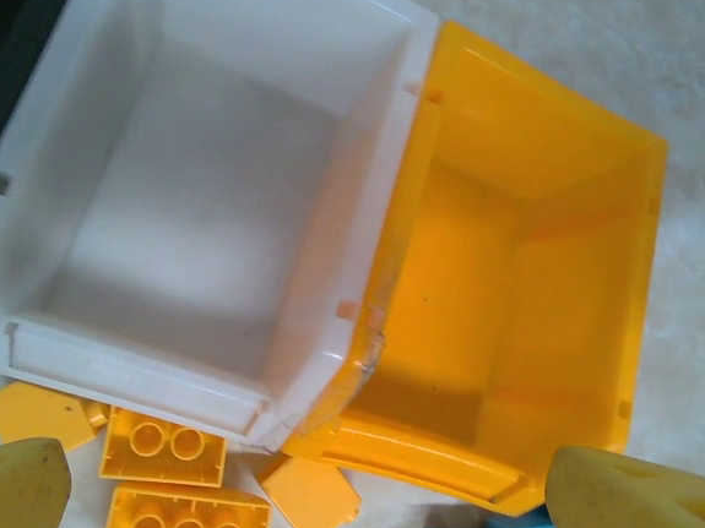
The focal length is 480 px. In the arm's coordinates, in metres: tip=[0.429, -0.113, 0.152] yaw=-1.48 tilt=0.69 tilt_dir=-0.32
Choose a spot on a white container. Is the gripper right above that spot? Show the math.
White container: at (169, 228)
Where the gripper would land: (230, 419)
Offset right in the picture: about -0.026 m
Offset up in the picture: about 0.084 m
Picture right, in the arm's axes = (cos(yaw), sin(yaw)) = (cos(-1.48), sin(-1.48)) = (0.091, -0.996)
Picture up, in the arm's axes = (-sin(yaw), cos(yaw)) = (0.996, 0.091)
Move = offset right * picture right + offset up * picture up = -0.026 * (0.091, -0.996) + 0.084 * (0.996, 0.091) = (0.081, 0.034) m
Target = tip + move = (0.429, -0.113) + (0.081, 0.034) = (0.510, -0.079) m
Length of the move = sqrt(0.081^2 + 0.034^2) = 0.088 m
Lined up (within 0.02 m)? 0.088 >= 0.02, so no
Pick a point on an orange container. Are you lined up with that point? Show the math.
Orange container: at (506, 293)
Where the gripper would land: (230, 419)
Offset right in the picture: about 0.157 m
Offset up in the picture: about 0.062 m
Picture right, in the arm's axes = (cos(yaw), sin(yaw)) = (cos(-1.48), sin(-1.48)) = (0.091, -0.996)
Picture up, in the arm's axes = (-sin(yaw), cos(yaw)) = (0.996, 0.091)
Move = offset right * picture right + offset up * picture up = 0.157 * (0.091, -0.996) + 0.062 * (0.996, 0.091) = (0.076, -0.151) m
Target = tip + move = (0.429, -0.113) + (0.076, -0.151) = (0.505, -0.264) m
Length of the move = sqrt(0.076^2 + (-0.151)^2) = 0.169 m
Lined up (within 0.02 m)? 0.169 >= 0.02, so no
